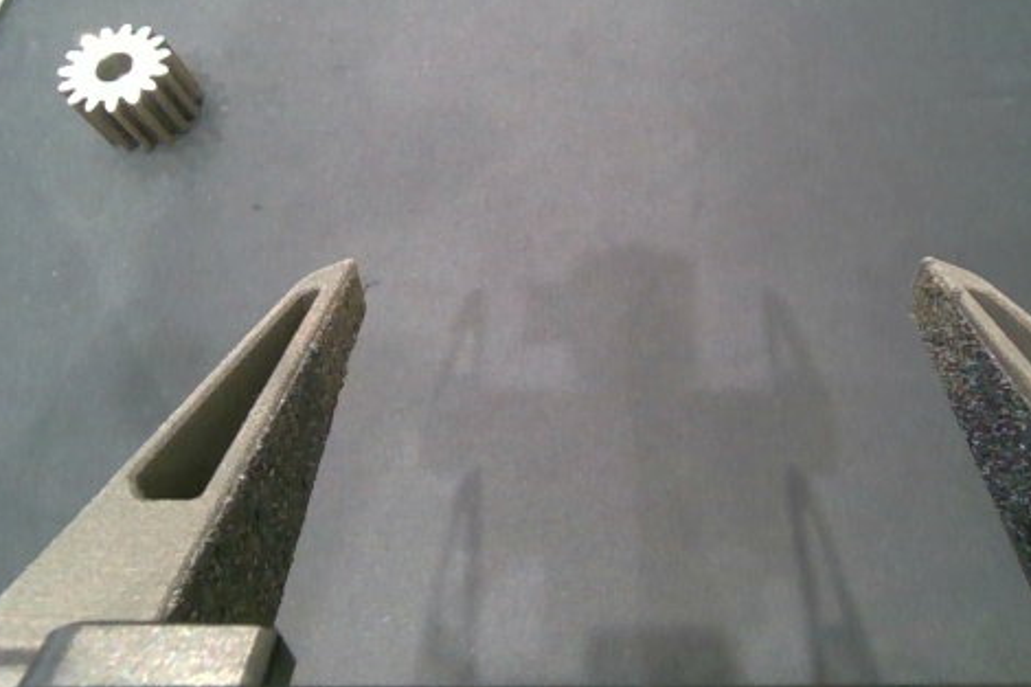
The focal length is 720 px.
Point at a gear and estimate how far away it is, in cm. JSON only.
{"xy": [130, 86], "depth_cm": 26.6}
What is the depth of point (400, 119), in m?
0.286
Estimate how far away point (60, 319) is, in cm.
25.7
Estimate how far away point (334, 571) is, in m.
0.219
